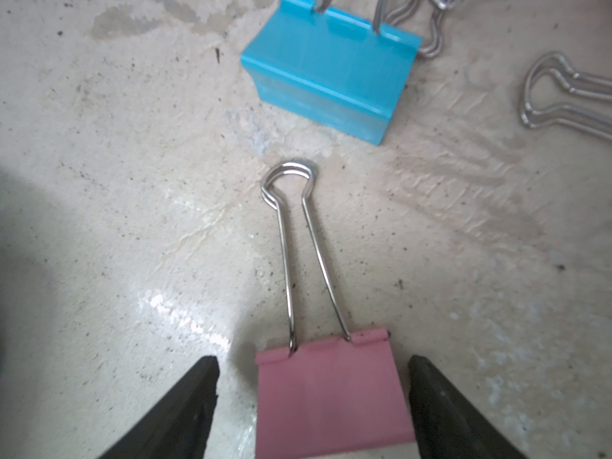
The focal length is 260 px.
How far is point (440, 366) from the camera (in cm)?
9.8
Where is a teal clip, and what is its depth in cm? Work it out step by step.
Position in the image: (328, 69)
Edges: (256, 36), (401, 91)
Apparent size = sqrt((401 - 256)**2 + (91 - 36)**2) = 155 px
Real size ~ 5.0 cm
Depth = focal length * real size / apparent size = 260 * 5.0 / 155 = 8.4 cm
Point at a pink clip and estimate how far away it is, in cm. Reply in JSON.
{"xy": [331, 396], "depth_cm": 8.6}
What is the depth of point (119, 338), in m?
0.11
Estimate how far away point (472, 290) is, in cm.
9.7
